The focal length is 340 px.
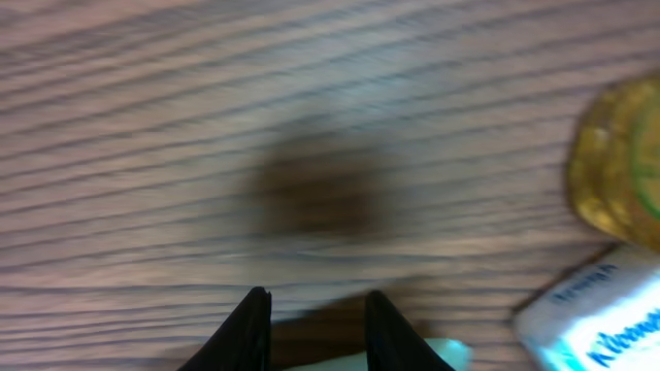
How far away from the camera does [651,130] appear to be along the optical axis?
0.333 ft

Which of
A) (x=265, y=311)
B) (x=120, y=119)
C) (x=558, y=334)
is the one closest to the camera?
(x=265, y=311)

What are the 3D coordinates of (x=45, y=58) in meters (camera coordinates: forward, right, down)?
(0.126, -0.107, -0.048)

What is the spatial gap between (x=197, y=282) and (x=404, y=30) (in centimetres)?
12.5

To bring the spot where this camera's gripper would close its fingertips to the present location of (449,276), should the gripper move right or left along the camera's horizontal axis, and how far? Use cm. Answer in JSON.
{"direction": "right", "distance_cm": 4.8}

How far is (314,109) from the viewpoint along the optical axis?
0.13m

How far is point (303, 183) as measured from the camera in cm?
12.8

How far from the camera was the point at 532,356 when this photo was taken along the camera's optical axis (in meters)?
0.13

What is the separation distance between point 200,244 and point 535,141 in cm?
13.4

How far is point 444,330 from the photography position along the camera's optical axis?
0.429 feet

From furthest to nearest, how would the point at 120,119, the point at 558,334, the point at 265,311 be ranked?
the point at 120,119 > the point at 558,334 > the point at 265,311

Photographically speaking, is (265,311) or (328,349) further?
(328,349)

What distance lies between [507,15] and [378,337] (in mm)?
120

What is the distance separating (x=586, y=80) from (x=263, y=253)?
13.7 cm

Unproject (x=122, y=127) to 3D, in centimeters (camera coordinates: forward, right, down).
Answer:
(12.8, -7.9, -2.2)

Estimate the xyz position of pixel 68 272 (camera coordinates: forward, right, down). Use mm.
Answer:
(132, -103, 35)

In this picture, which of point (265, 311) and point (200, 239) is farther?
point (200, 239)

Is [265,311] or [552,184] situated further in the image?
[552,184]

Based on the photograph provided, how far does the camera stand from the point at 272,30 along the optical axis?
0.406 feet

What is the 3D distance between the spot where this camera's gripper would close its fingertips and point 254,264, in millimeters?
46

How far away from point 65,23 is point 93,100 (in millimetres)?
30

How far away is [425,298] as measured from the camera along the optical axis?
0.13 m

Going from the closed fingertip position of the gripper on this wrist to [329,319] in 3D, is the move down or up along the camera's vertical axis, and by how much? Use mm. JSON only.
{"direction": "down", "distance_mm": 19}

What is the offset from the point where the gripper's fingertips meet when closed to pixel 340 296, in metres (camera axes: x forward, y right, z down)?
(0.036, 0.006, 0.009)

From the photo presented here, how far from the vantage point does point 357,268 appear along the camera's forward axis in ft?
0.42

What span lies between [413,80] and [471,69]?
2.2 cm

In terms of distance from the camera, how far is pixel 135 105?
127 millimetres
